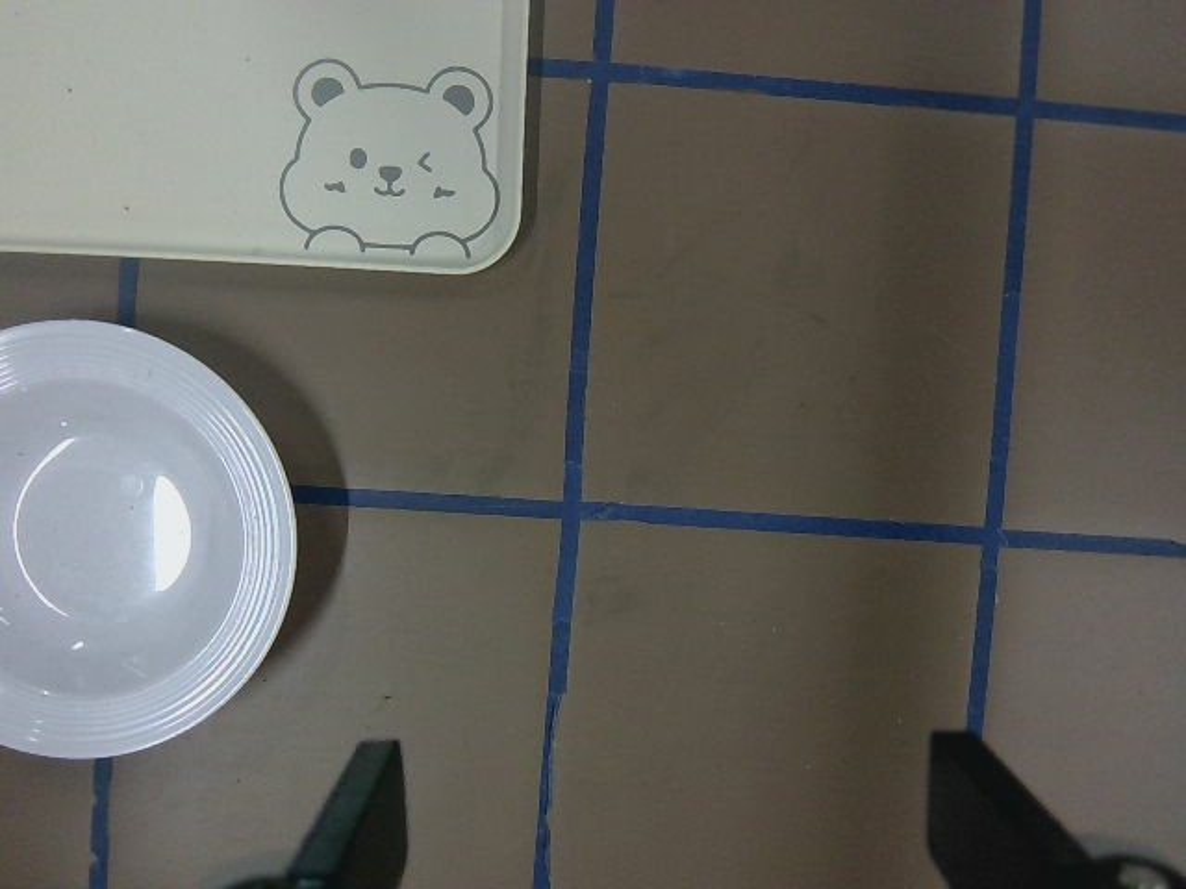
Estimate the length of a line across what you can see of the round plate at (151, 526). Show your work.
Physical span: about 21.4 cm
Edge pixels: (148, 336), (148, 745)
Apparent span = 745 - 336 = 409 px
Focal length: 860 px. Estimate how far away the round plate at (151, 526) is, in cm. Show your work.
Depth = focal length * physical span / apparent span = 860 * 21.4 / 409 = 45.0 cm
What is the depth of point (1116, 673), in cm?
49.5
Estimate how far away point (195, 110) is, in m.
0.458
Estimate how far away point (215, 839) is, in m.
0.477
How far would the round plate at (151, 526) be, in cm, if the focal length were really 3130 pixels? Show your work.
Depth = focal length * physical span / apparent span = 3130 * 21.4 / 409 = 163.8 cm
